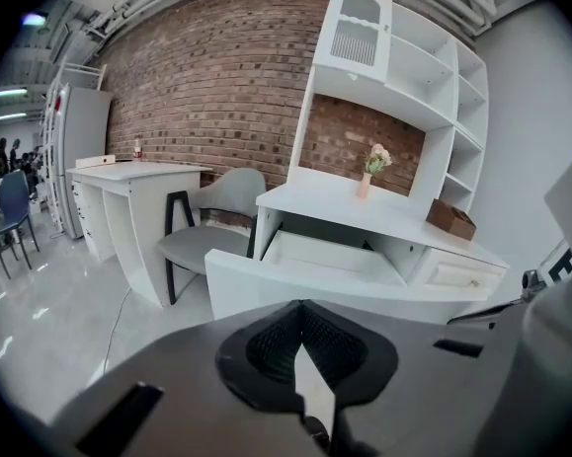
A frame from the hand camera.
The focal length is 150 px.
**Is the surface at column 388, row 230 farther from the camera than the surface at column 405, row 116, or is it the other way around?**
The surface at column 405, row 116

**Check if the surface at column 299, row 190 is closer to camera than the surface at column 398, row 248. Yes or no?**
No

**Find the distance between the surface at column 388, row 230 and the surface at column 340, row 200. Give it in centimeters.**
21.1 cm

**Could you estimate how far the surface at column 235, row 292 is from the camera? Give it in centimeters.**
13.0 cm

